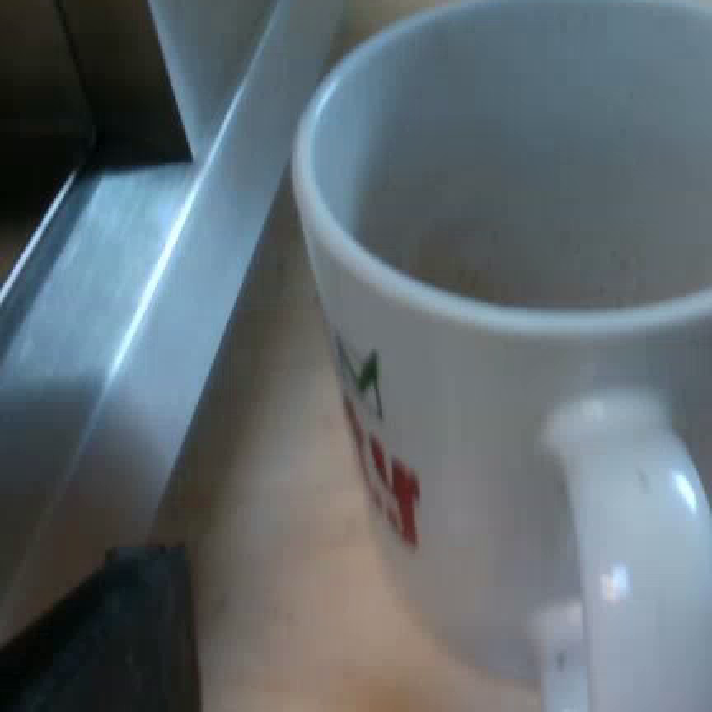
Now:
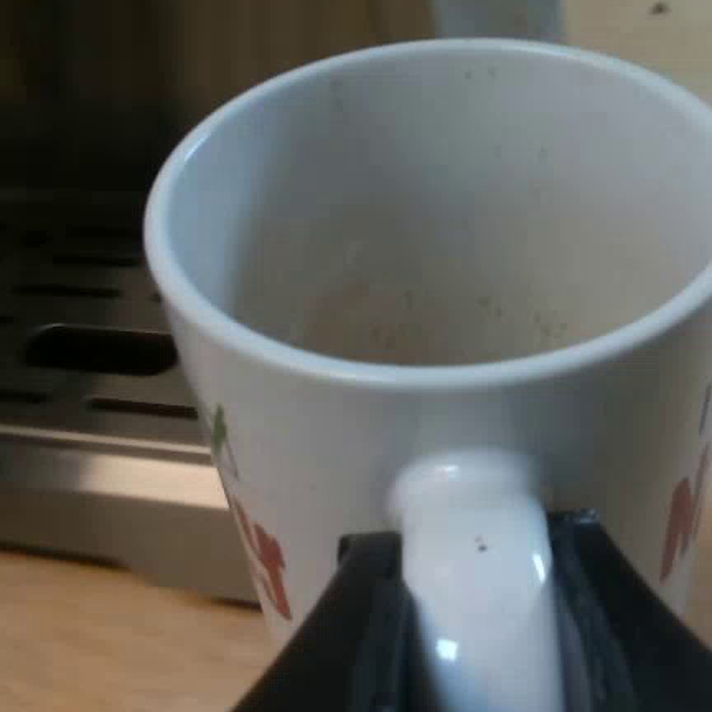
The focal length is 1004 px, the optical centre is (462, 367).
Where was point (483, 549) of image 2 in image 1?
moved
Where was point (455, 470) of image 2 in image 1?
moved
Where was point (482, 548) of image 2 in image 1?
moved
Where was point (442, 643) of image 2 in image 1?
moved
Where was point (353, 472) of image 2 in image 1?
moved
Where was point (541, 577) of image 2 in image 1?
moved
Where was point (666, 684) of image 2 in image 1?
on the gripper
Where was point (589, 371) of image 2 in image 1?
moved
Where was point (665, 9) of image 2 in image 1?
out of view
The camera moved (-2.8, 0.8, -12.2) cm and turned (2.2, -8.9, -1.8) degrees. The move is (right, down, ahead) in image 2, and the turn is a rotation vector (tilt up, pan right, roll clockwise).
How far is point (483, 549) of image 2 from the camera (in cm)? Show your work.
Match in image 1: it moved, so can't triangulate
Estimated depth ≈ 10.6 cm
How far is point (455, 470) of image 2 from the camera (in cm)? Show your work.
Match in image 1: it moved, so can't triangulate
Estimated depth ≈ 11.7 cm
